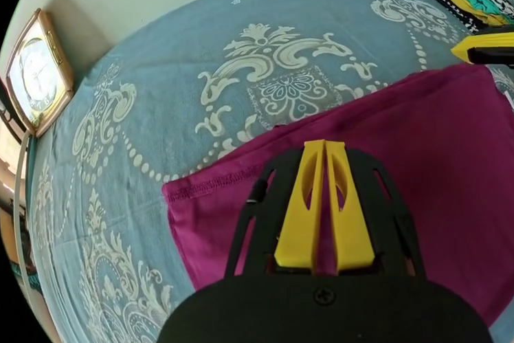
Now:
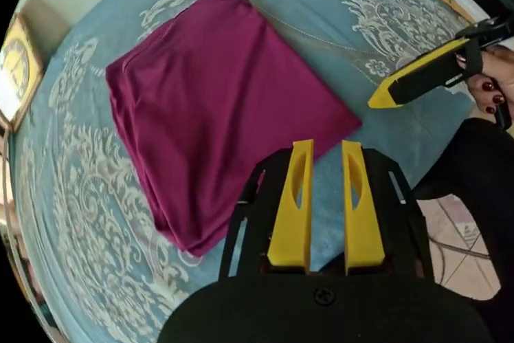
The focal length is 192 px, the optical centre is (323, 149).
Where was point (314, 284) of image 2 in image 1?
on the gripper
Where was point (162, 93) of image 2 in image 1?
hidden
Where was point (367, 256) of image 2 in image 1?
on the gripper
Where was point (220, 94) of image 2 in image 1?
hidden
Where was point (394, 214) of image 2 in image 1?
on the gripper
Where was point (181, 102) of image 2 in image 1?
hidden
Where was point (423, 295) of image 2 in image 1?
on the gripper
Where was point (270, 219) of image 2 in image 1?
on the gripper
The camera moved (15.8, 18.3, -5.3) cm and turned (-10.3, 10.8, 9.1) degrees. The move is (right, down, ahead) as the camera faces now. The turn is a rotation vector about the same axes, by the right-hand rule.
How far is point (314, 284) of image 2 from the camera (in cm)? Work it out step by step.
Same point in image 1: it moves with the camera, so can't triangulate
Depth ≈ 4.9 cm
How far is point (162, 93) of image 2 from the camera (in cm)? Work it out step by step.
Same point in image 1: hidden, so can't triangulate
Depth ≈ 20.0 cm
